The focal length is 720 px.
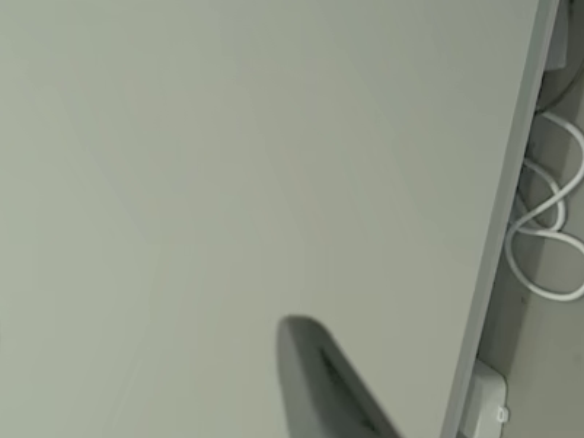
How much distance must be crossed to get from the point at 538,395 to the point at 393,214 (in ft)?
0.966

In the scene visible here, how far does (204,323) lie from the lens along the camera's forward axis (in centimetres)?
81.1

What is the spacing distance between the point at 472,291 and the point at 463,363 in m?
0.098

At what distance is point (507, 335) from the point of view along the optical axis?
37.97 inches

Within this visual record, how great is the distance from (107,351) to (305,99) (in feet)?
1.161

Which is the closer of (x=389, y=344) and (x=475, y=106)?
(x=475, y=106)

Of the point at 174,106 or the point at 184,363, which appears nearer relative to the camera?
the point at 174,106

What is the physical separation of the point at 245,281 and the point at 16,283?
0.835ft

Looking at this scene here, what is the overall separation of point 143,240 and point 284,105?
0.661 ft

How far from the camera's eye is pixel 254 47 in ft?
2.334

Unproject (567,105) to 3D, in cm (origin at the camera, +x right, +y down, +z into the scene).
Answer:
(29.1, -12.0, 85.9)

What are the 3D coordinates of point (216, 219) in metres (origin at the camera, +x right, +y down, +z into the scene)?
(-0.082, -0.001, 0.768)

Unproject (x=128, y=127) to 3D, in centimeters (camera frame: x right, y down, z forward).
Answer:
(-16.3, -9.3, 70.9)

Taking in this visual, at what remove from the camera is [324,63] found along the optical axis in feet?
2.410

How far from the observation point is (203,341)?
82.0 cm

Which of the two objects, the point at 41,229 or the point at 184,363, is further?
the point at 184,363

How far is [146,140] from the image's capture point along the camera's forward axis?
718 mm

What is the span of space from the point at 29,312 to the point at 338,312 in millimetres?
354

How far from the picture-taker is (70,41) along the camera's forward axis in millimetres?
665

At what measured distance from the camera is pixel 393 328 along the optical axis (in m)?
0.875

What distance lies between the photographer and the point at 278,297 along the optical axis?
819 millimetres
